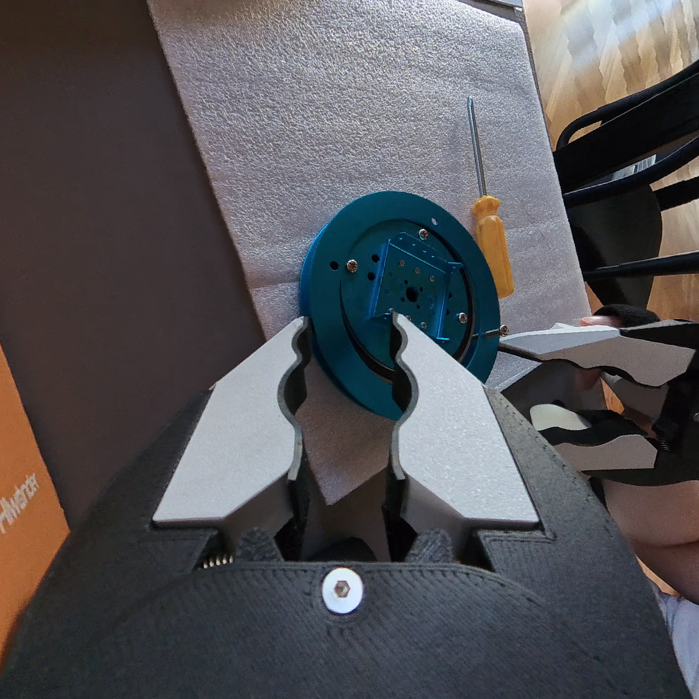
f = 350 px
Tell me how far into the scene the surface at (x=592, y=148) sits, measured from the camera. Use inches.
Approximately 23.5 inches.
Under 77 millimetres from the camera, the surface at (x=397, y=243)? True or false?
false
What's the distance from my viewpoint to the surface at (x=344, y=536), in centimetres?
Depth: 17.2 centimetres.
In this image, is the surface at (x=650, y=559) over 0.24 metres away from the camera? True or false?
true
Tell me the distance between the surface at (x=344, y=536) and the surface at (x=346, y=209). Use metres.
Roughly 0.160 metres.
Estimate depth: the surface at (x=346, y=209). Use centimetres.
I'd say 16.5 centimetres.
